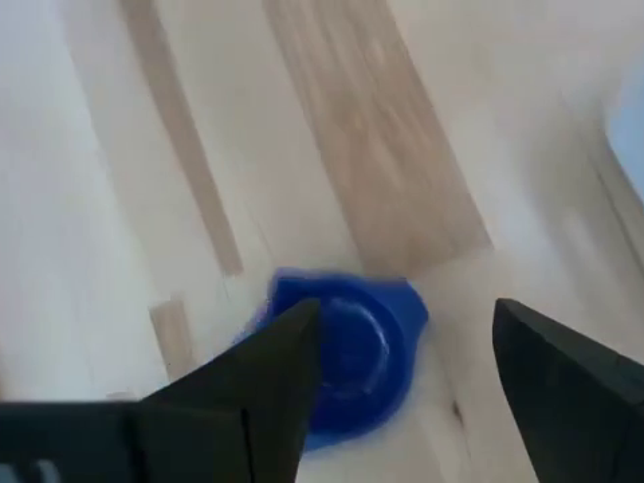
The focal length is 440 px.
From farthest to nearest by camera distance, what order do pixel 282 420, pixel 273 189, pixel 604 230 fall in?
1. pixel 273 189
2. pixel 604 230
3. pixel 282 420

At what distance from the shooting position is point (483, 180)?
0.486ft

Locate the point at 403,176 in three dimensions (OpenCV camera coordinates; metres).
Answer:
(0.029, -0.023, 0.156)

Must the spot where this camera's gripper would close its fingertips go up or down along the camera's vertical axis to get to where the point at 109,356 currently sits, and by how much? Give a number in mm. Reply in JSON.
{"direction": "down", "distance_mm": 26}

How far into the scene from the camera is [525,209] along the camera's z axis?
0.143 meters

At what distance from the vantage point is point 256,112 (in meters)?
0.173

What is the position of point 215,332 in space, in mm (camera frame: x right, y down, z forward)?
(-40, 34, 169)

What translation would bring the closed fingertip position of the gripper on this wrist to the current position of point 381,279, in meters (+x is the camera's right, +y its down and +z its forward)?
(-0.001, -0.005, 0.046)

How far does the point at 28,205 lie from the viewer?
19.7cm

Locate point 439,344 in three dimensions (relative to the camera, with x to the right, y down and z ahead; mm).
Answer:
(41, 35, 147)

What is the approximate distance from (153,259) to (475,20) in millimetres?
152

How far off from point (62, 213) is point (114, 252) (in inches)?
1.21

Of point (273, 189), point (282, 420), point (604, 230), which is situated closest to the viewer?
point (282, 420)

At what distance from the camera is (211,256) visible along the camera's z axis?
173mm

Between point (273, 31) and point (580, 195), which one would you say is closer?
point (580, 195)

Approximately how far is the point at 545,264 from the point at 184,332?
0.134m

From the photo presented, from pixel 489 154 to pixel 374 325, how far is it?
0.237 ft

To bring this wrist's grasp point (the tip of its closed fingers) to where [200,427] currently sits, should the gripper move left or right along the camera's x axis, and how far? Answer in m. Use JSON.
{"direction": "left", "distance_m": 0.035}

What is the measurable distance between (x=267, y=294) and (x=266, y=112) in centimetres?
7.0

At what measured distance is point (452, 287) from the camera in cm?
14.8

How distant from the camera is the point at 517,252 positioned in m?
0.143

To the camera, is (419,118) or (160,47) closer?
(419,118)

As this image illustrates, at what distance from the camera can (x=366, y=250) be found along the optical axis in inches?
6.17

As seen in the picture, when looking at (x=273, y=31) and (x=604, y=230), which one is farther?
(x=273, y=31)

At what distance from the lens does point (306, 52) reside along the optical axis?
0.557ft

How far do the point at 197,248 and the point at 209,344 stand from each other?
0.037m

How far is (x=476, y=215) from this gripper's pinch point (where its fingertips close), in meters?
0.059
